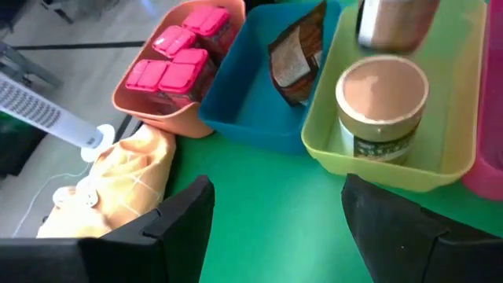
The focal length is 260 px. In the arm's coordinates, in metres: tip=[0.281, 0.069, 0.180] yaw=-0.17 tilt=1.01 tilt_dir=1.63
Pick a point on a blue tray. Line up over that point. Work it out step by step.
Blue tray: pixel (244, 103)
Where the gripper would land: (325, 262)
Error right in the image ≈ -0.075 m
Error up in the image ≈ 0.206 m
Image right, in the arm's axes = (cos(yaw), sin(yaw)) = (cos(-0.17), sin(-0.17)) = (0.986, -0.169)
Image up, in the arm's axes = (-sin(yaw), cos(yaw)) = (0.169, 0.986)
Move = error right · image right + error up · image up = -0.075 · (0.986, -0.169) + 0.206 · (0.169, 0.986) = (-0.039, 0.216) m
Goal = tip + move = (0.281, 0.069) + (-0.039, 0.216) = (0.242, 0.285) m
Distance to move = √((-0.039)² + 0.216²) = 0.219 m
Lined up to begin with (within 0.02 m)? 0.219 ≥ 0.02, so no
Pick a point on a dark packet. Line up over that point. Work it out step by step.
Dark packet: pixel (295, 55)
Where the gripper would land: (325, 262)
Error right in the image ≈ 0.010 m (measured parallel to the ground, though from here the point appears left of the landing spot)
Error up in the image ≈ 0.183 m
Image right, in the arm's axes = (cos(yaw), sin(yaw)) = (cos(-0.17), sin(-0.17)) = (0.986, -0.169)
Image up, in the arm's axes = (-sin(yaw), cos(yaw)) = (0.169, 0.986)
Move = error right · image right + error up · image up = 0.010 · (0.986, -0.169) + 0.183 · (0.169, 0.986) = (0.041, 0.179) m
Goal = tip + move = (0.281, 0.069) + (0.041, 0.179) = (0.322, 0.248) m
Distance to move = √(0.041² + 0.179²) = 0.184 m
Lined up to begin with (within 0.02 m)? 0.184 ≥ 0.02, so no
